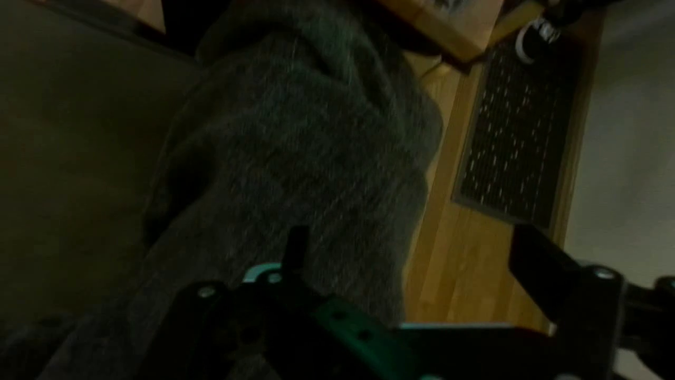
sensor-to-spot at pixel <607, 116> distance ... 1.318 m
camera depth of the spot at pixel <87, 113> ... 0.476 m
the spot at pixel <603, 350> vs the spot at pixel <612, 153> closest ... the spot at pixel <603, 350>
the spot at pixel <74, 72> camera depth ... 0.475 m
